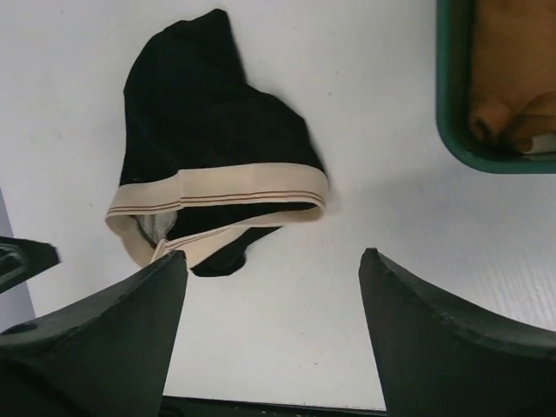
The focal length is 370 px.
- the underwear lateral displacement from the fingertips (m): left: 0.060
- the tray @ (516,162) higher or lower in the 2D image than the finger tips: higher
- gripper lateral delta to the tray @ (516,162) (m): right: 0.109
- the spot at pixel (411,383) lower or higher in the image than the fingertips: lower
